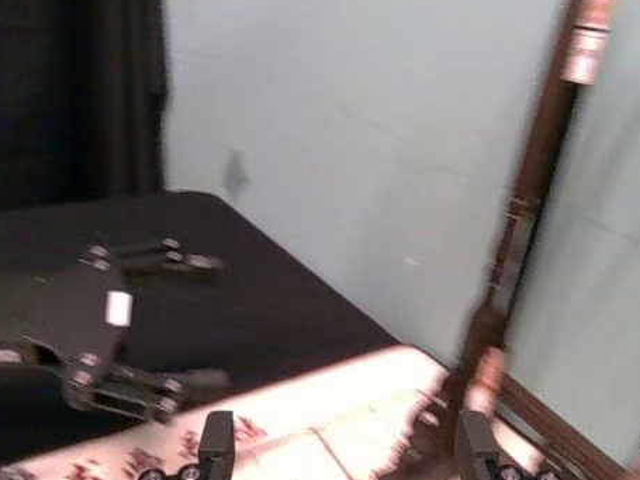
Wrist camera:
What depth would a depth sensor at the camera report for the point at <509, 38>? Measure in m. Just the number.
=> 0.412
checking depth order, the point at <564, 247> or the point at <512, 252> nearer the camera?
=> point at <512, 252>
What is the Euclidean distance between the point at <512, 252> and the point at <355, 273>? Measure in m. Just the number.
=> 0.313
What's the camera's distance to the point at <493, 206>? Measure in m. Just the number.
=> 0.441
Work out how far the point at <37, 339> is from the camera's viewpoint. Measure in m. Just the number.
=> 0.261
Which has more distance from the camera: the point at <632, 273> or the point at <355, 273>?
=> point at <355, 273>
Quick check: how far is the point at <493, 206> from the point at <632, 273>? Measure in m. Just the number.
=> 0.121
